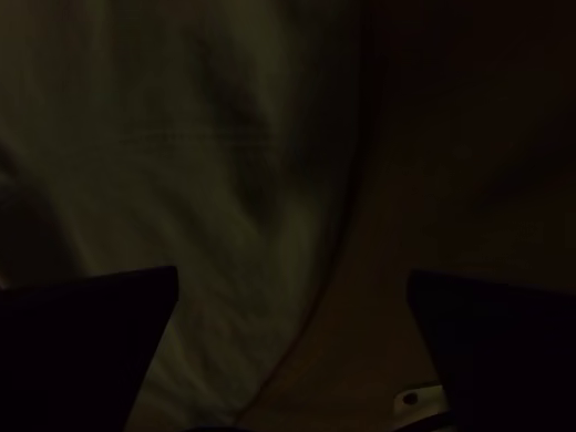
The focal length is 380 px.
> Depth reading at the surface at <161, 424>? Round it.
Looks like 22 cm.
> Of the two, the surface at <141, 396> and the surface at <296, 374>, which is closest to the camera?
The surface at <296, 374> is closer.
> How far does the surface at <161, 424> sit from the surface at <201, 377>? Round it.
Estimated: 8 cm.
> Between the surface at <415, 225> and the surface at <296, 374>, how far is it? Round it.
I get 10 cm.
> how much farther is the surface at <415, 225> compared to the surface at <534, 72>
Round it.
About 3 cm.
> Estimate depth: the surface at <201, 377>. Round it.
I'd say 19 cm.
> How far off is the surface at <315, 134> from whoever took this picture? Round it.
12 cm, roughly.
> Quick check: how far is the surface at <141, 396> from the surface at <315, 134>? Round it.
I'd say 19 cm.
